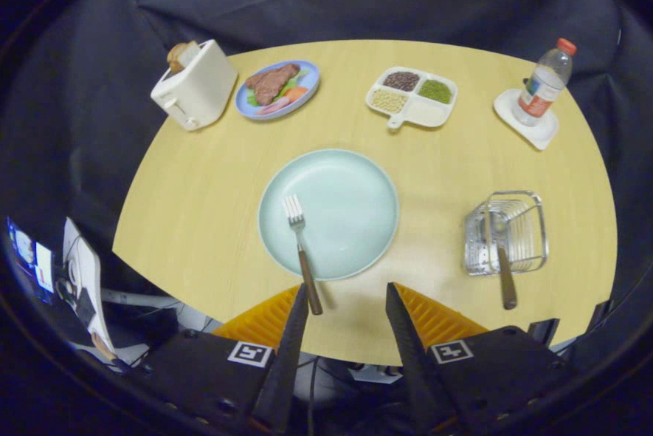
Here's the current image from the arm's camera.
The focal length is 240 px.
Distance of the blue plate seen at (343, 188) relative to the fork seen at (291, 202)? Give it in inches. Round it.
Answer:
3 in
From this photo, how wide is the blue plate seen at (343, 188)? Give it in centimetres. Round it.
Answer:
20 cm
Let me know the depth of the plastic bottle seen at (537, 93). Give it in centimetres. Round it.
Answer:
28 cm
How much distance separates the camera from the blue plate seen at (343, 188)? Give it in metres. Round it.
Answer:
0.35 m
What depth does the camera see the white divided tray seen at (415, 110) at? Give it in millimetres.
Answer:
400 mm
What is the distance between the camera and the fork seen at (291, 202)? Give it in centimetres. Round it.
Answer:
35 cm
